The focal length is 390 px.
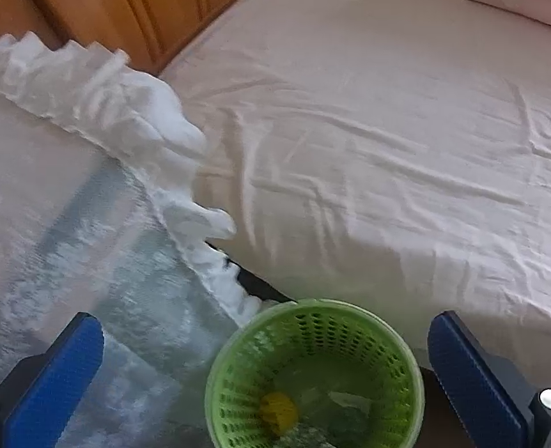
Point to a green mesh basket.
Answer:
(240, 392)

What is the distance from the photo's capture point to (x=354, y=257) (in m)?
0.56

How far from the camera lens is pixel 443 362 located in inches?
3.92

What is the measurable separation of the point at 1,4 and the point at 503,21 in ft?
3.74

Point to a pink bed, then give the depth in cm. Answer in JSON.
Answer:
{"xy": [426, 169], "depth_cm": 61.6}

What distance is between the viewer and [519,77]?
0.71 m

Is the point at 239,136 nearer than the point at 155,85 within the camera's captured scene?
No

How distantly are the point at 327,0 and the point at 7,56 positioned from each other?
31.05 inches

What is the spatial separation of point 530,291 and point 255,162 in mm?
485

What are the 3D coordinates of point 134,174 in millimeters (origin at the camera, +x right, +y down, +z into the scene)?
(-118, -41, 315)

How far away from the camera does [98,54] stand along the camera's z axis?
0.34m

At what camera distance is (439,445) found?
80.0 centimetres

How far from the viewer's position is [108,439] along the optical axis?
15.52 inches

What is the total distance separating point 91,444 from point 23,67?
0.46 metres

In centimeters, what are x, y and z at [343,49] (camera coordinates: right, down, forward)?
(15.0, -37.8, 79.1)

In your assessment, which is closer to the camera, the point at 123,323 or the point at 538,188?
the point at 123,323

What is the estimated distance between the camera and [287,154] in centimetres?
65.9

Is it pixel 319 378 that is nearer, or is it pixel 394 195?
pixel 394 195

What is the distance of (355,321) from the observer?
501 millimetres
